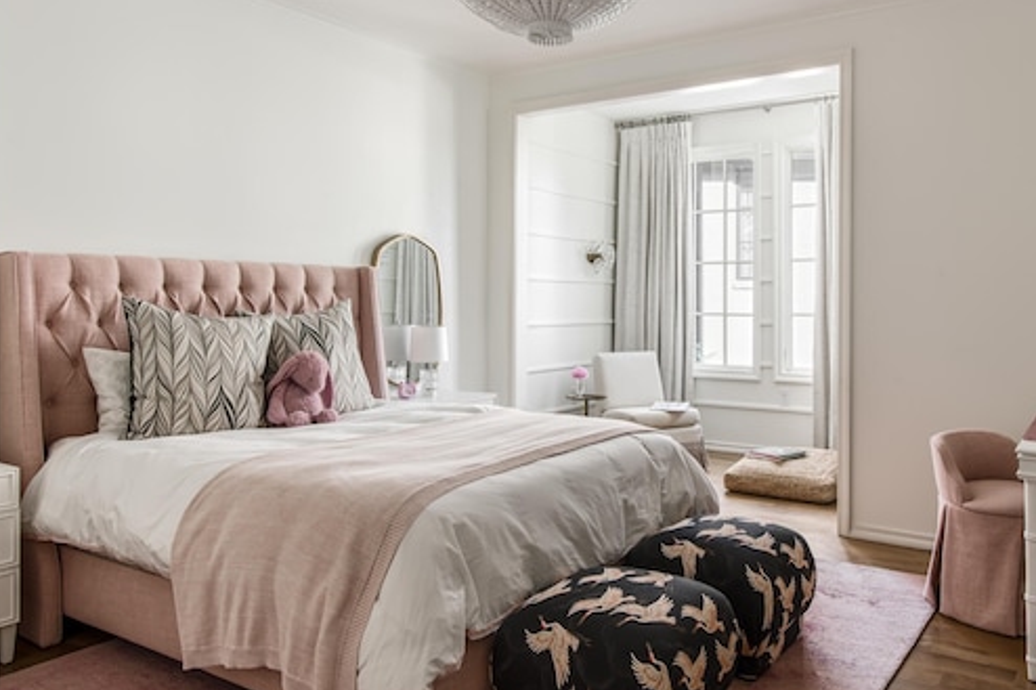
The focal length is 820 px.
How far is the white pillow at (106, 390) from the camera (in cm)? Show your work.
Edge pixels: (107, 348), (110, 436)
Physical size ≈ 33.9 cm
Apparent size = √((110 − 107)² + (436 − 348)²) = 88 px
Depth = focal length × physical size / apparent size = 820 × 33.9 / 88 = 315.9 cm
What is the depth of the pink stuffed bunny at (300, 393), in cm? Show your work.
Edge pixels: (301, 351), (301, 426)
Physical size ≈ 32.0 cm
Apparent size = 426 − 351 = 75 px
Depth = focal length × physical size / apparent size = 820 × 32.0 / 75 = 349.9 cm
